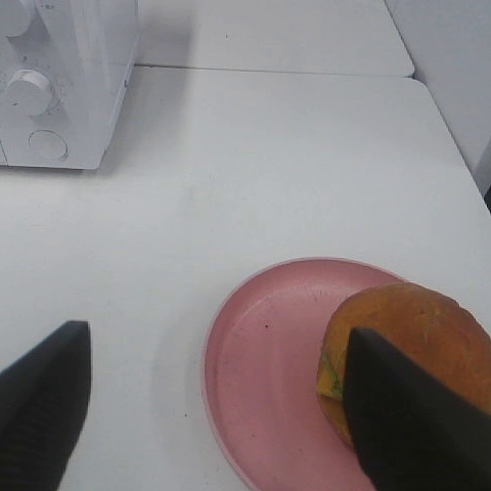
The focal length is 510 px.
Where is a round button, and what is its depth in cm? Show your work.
Position in the image: (47, 143)
Opposite edges: (30, 144), (65, 144)
Apparent span = 65 - 30 = 35 px
Actual span ≈ 3.5 cm
Depth = focal length * actual span / apparent span = 510 * 3.5 / 35 = 51.0 cm
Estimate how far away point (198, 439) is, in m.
0.346
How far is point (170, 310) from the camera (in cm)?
42.0
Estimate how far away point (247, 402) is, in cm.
35.4
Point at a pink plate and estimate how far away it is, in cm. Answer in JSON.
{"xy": [275, 435], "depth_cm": 33.9}
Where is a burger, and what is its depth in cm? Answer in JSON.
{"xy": [425, 322], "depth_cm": 29.5}
